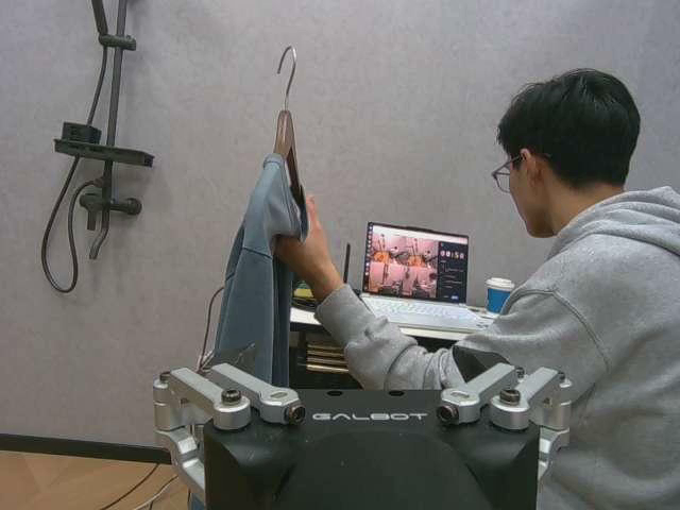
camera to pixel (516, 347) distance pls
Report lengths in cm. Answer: 51.7 cm
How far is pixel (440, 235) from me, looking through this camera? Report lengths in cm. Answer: 138.3 cm
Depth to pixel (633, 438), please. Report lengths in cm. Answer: 49.5 cm
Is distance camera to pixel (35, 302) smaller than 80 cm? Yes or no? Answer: no
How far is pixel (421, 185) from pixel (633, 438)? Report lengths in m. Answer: 1.144 m
